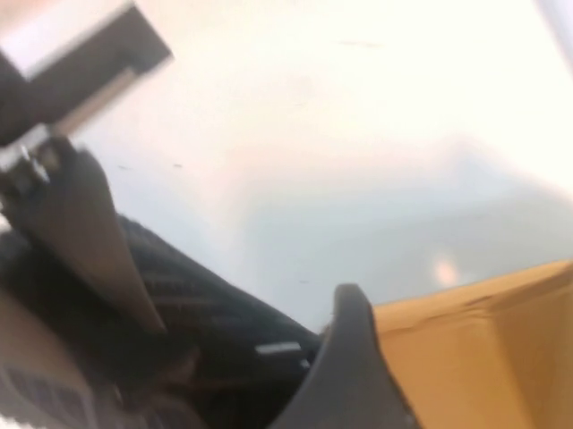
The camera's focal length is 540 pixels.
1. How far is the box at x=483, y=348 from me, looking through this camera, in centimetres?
53.8 cm.
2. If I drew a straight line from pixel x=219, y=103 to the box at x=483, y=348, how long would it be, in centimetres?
37.0 cm.
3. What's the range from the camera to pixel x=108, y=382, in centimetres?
14.8 cm.
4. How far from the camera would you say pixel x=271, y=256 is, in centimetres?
52.2 cm.
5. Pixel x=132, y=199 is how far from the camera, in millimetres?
507 mm.
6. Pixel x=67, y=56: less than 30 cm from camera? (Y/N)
Y.
